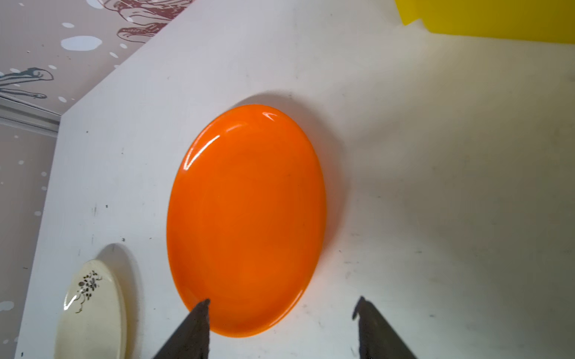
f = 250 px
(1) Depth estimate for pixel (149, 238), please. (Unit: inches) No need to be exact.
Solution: Approximately 10 inches
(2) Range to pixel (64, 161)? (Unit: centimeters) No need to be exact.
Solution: Approximately 45 centimeters
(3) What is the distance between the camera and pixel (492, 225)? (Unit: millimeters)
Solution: Approximately 117 millimeters
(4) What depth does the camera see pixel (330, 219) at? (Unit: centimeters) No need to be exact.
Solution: Approximately 16 centimeters
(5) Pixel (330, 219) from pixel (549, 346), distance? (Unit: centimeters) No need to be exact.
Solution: Approximately 10 centimeters
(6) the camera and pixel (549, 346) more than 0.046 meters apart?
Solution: Yes
